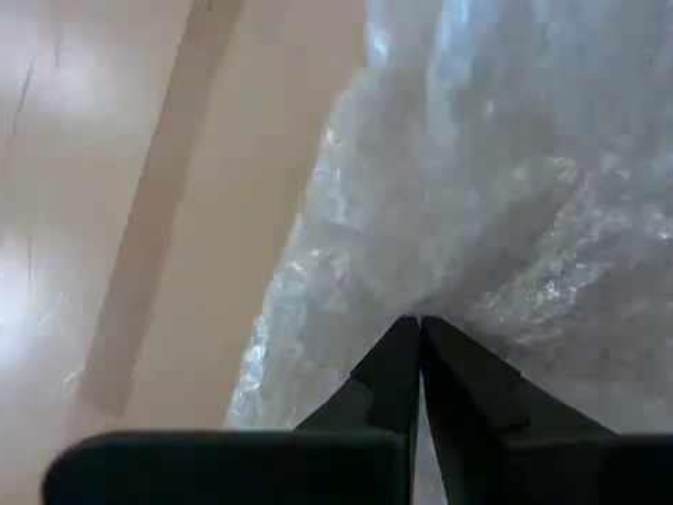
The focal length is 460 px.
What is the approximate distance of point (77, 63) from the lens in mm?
138

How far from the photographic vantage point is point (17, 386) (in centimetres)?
15.4

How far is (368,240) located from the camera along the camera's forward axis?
0.113 m

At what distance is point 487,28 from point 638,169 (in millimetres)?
45

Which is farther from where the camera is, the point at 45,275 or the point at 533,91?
the point at 45,275

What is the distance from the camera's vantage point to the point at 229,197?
0.415 feet

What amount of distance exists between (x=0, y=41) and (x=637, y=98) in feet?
0.573

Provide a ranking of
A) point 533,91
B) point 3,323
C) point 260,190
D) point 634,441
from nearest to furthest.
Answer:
point 634,441, point 533,91, point 260,190, point 3,323

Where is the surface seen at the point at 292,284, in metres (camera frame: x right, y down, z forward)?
(-0.011, 0.008, 0.122)

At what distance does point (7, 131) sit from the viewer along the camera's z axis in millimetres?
147

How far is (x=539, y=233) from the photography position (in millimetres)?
99

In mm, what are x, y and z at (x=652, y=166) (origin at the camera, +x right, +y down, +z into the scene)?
(68, -18, 91)

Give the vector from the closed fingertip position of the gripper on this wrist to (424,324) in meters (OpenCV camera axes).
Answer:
(-0.001, -0.005, -0.010)

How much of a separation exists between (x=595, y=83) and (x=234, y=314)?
0.346 feet

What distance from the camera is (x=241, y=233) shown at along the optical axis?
12.6 cm

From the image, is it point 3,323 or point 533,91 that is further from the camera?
point 3,323

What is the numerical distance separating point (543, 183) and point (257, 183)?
72 millimetres

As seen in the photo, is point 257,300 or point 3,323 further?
point 3,323

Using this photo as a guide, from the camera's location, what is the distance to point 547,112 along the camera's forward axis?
0.318 feet

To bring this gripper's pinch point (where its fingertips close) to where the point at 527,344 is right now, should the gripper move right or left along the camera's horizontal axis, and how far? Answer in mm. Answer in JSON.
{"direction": "right", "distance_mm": 24}

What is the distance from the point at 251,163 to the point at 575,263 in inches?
3.33

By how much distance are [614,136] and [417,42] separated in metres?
0.050

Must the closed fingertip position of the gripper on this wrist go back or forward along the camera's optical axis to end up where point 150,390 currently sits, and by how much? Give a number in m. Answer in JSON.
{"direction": "forward", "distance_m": 0.030}

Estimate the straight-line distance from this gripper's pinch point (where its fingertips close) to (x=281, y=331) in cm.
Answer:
3.8

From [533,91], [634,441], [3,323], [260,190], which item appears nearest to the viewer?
[634,441]

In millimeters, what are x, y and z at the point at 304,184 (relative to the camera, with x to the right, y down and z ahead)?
(-8, -18, 120)

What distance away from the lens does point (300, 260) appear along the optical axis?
0.121m
